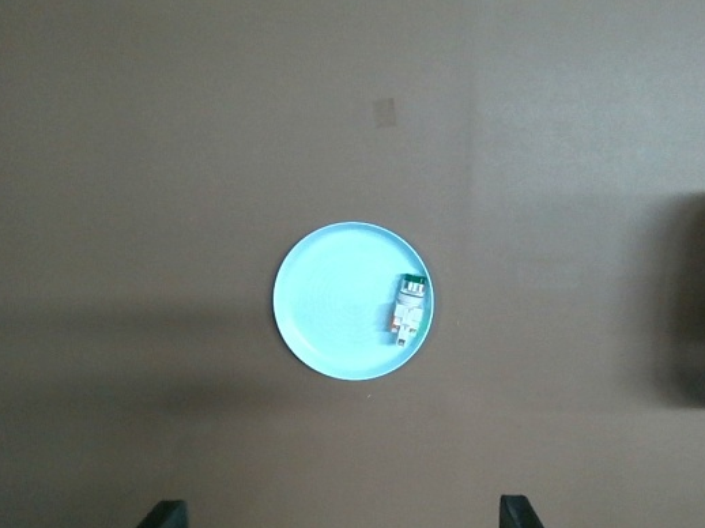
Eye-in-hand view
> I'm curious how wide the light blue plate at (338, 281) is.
approx. 18.6 cm
